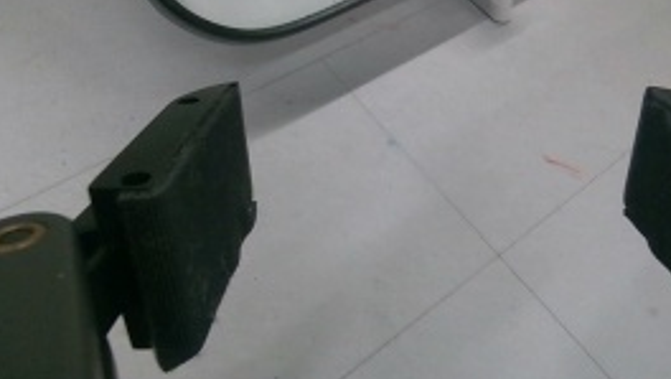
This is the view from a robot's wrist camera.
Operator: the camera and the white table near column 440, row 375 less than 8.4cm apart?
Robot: no
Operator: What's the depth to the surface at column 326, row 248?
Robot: about 15.9cm
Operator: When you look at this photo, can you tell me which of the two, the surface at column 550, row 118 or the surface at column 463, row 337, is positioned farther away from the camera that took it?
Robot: the surface at column 550, row 118
